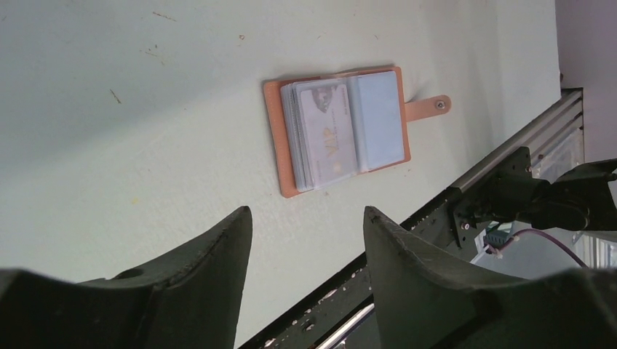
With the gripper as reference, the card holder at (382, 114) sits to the right.
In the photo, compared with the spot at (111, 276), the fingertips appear higher.
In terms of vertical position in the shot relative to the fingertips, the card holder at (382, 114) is further up.
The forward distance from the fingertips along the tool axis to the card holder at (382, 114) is 17 centimeters.
